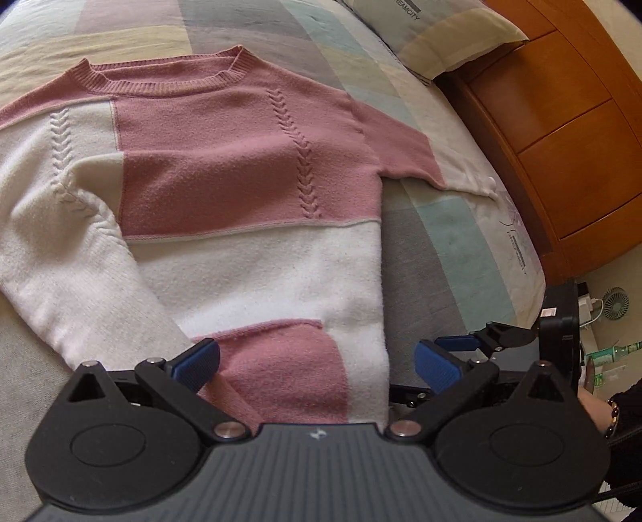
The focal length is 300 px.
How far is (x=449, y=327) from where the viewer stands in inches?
13.35

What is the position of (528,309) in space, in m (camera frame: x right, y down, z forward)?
(0.428, 0.079, 0.497)

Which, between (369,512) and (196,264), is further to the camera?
(196,264)

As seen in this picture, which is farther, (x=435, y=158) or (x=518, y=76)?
(x=518, y=76)

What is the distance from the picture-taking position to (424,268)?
0.349 m

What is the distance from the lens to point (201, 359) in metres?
0.118

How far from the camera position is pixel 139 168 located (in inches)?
7.09

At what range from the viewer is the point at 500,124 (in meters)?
0.630

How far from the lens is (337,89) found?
371mm

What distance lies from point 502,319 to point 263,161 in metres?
0.433

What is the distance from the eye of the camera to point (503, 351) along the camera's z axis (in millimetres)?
255

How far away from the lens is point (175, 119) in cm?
23.4

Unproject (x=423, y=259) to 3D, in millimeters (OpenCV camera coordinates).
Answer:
(129, -14, 353)

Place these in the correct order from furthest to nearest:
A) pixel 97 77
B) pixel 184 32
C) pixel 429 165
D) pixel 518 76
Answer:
pixel 518 76 → pixel 429 165 → pixel 184 32 → pixel 97 77

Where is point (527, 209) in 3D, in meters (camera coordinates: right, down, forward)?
(0.549, -0.162, 0.634)

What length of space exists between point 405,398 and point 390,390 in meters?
0.016

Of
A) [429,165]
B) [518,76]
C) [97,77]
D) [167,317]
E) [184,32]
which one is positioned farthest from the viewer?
[518,76]

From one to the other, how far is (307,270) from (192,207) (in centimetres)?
10.7

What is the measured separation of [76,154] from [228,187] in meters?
0.143

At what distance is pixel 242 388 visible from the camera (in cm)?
18.1

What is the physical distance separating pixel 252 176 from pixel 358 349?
17.2 centimetres

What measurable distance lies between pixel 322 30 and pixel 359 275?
0.537 metres

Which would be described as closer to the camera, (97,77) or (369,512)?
(369,512)
